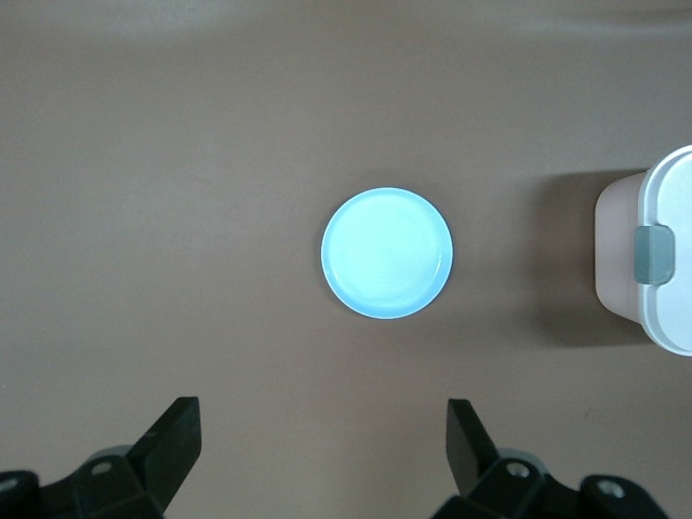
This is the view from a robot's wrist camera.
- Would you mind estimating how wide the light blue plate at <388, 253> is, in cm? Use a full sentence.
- Edge to edge, the light blue plate at <388, 253> spans 18.8 centimetres.
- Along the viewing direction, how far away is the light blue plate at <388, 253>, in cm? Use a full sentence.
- The z-distance from the camera to the light blue plate at <388, 253> is 60.6 centimetres.
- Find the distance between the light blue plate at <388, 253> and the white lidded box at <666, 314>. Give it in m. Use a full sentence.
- From the light blue plate at <388, 253> to the white lidded box at <666, 314> it is 0.338 metres.
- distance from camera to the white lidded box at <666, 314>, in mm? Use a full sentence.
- The distance from the camera to the white lidded box at <666, 314> is 466 millimetres.
